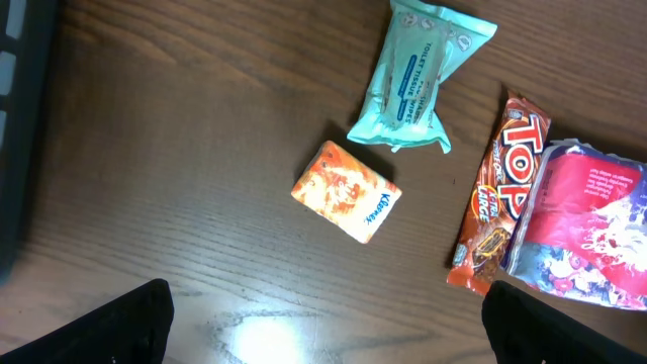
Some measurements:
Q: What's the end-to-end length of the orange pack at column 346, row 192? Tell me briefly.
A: That's around 75 millimeters.
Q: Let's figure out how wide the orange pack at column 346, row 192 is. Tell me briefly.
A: Best guess: 52 millimeters.
